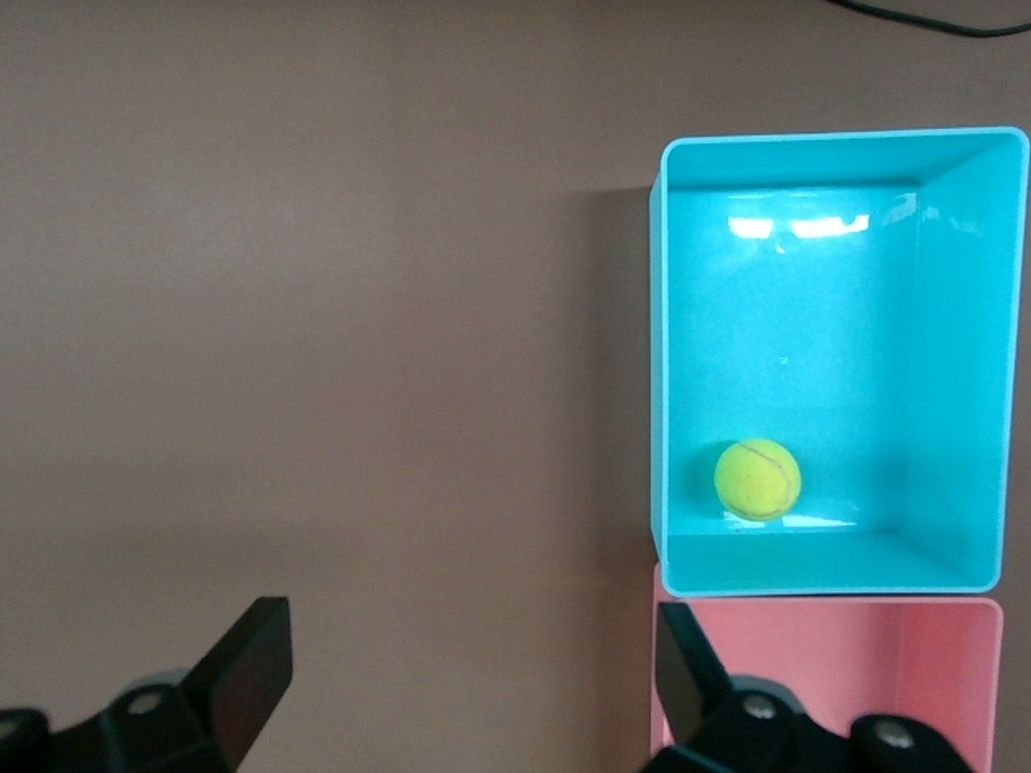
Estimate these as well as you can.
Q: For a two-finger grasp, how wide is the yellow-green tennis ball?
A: 2.5 in
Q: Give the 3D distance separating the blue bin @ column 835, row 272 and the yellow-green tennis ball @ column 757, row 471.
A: 7.2 in
